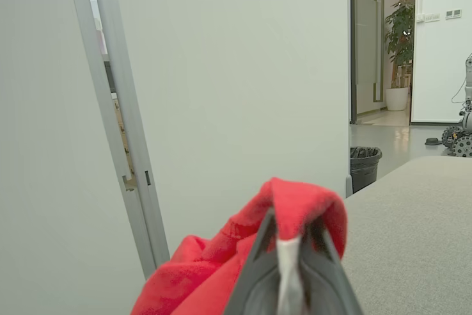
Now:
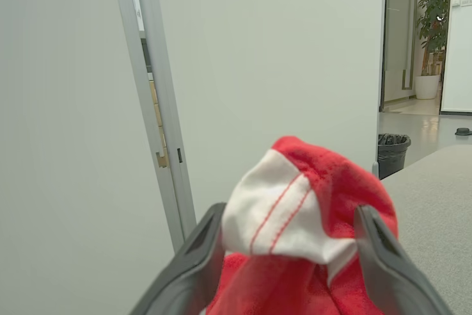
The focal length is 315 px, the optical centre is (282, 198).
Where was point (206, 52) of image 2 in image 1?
[173, 73]
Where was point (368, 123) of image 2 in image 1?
[339, 138]
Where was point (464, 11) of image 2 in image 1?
[428, 27]
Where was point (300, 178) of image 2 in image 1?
moved
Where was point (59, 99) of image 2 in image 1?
[18, 125]
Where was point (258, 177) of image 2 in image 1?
moved
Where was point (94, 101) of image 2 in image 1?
[56, 126]
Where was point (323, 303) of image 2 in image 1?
moved
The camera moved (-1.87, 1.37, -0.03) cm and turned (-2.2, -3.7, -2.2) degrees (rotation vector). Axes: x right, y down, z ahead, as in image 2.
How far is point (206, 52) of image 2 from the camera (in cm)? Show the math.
Match in image 1: (173, 73)
Lens distortion: small
With the camera's turn undone = (173, 73) rotated by (2.2, 3.7, 2.2) degrees = (199, 58)
Shift in x = 199 - 206 = -7 px, too small to triangulate
Depth ≈ 73.4 cm
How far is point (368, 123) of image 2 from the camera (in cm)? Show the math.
Match in image 1: (339, 138)
Lens distortion: small
With the camera's turn undone = (339, 138) rotated by (2.2, 3.7, 2.2) degrees = (363, 127)
Shift in x = 363 - 368 = -5 px, too small to triangulate
Depth ≈ 131.7 cm
